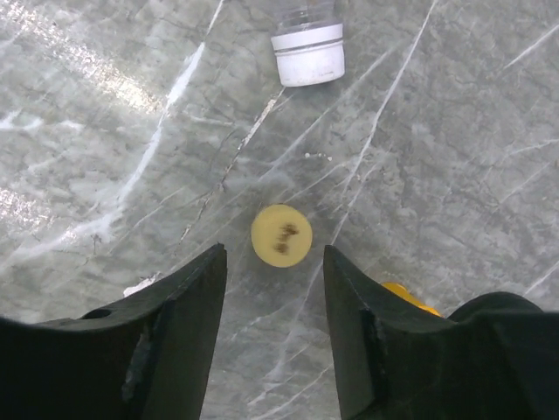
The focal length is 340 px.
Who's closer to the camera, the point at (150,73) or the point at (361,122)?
The point at (150,73).
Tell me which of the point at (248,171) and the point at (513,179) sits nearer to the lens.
The point at (248,171).
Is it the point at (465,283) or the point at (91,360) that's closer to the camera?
The point at (91,360).
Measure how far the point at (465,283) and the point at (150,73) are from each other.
0.227 metres.
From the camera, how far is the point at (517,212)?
0.230 metres.
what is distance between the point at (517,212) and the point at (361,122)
0.133 metres.
